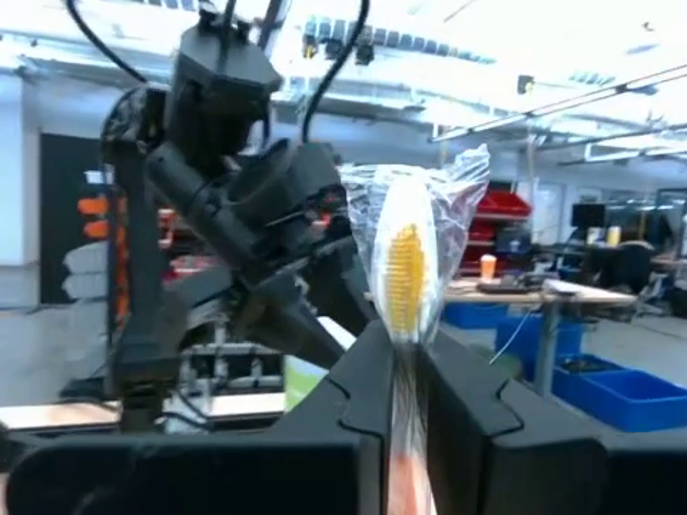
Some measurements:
**depth of the spot at (644, 421)
1: 2.6 meters
2: 5.4 meters
3: 11.3 meters
4: 23.6 meters**
1: 2.6 meters

**Can you tell me which is farther away, the wrapped toothbrush at (405, 272) or the spot at (235, 352)?
1: the wrapped toothbrush at (405, 272)
2: the spot at (235, 352)**
2: the spot at (235, 352)

**camera to the spot at (251, 365) distance pls
1: 4.9 meters
2: 2.3 meters**
2: 2.3 meters

**Work out how far the spot at (236, 132) is from the camera's viewpoint.
1: 0.3 meters
2: 0.1 meters
3: 0.2 meters**
1: 0.3 meters

**I need the actual distance from the spot at (637, 160) to the wrapped toothbrush at (405, 272), not the on-screen one.
1: 6.4 meters
2: 16.9 meters
3: 3.9 meters
4: 10.4 meters**
1: 6.4 meters

